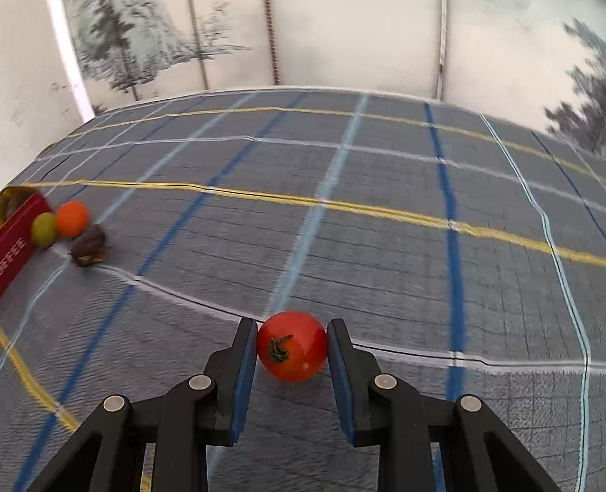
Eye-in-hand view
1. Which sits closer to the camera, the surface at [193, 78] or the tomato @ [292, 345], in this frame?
The tomato @ [292, 345] is nearer.
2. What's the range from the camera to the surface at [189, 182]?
About 26.8 cm.
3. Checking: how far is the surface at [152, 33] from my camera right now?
The surface at [152, 33] sits about 94.7 cm away.
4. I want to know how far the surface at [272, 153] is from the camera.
The camera is 29.5 cm from the surface at [272, 153].
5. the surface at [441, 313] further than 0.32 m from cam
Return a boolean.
false
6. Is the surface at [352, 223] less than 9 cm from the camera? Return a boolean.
false
